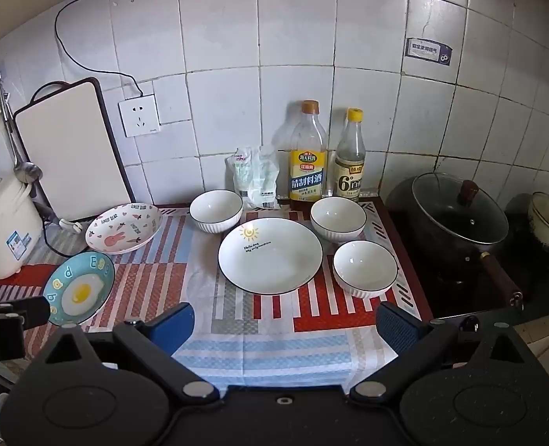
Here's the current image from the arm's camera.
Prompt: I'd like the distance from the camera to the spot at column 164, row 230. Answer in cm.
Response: 65.4

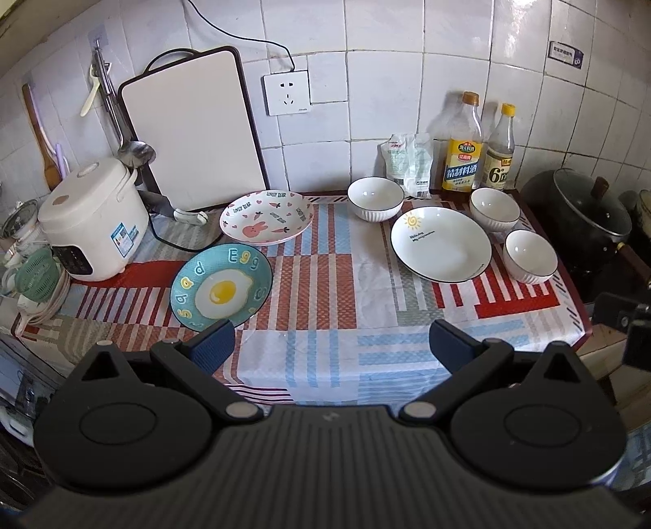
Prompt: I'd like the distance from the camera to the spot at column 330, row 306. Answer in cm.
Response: 49.7

